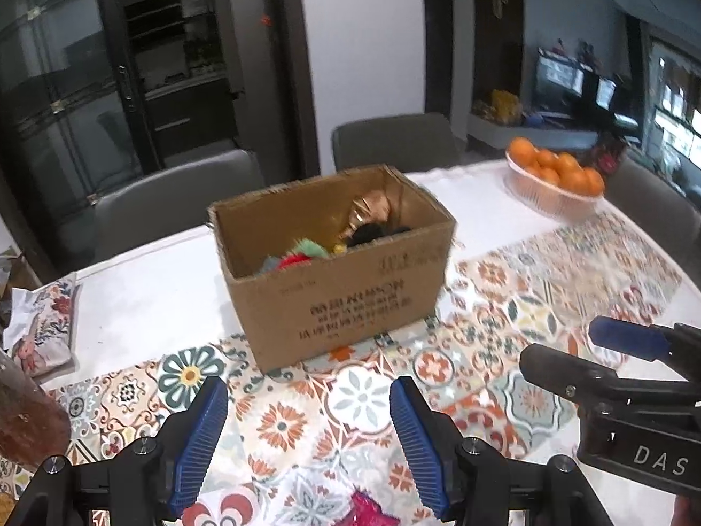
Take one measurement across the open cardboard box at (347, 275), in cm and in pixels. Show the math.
Physical size ~ 20.7 cm
Edge pixels: (319, 176), (365, 339)
Size in the image = sqrt((365 - 319)**2 + (339 - 176)**2) = 169 px
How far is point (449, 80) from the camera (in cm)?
231.8
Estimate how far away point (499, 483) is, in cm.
6.1
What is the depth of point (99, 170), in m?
1.221
